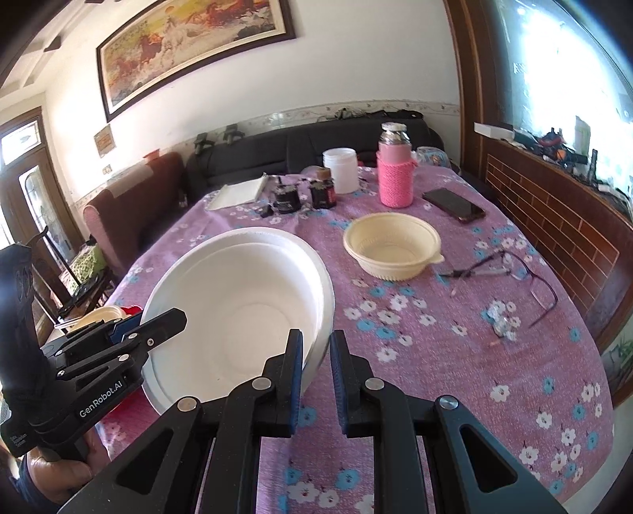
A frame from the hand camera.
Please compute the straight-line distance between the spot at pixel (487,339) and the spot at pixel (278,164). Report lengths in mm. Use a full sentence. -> The actual distance between the spot at pixel (487,339) and the spot at pixel (278,164) is close to 1577 mm.
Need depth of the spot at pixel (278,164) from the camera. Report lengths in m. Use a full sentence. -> The spot at pixel (278,164) sits 1.509 m from the camera.
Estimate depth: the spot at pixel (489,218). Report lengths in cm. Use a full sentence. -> Measured from the camera, the spot at pixel (489,218) is 40.5 cm away.
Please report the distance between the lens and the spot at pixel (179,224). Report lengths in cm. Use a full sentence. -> In camera coordinates, the spot at pixel (179,224) has a depth of 64.8 cm.
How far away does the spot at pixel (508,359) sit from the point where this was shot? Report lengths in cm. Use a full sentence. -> The estimated depth of the spot at pixel (508,359) from the camera is 20.3 cm.
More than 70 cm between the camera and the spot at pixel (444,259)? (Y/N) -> N
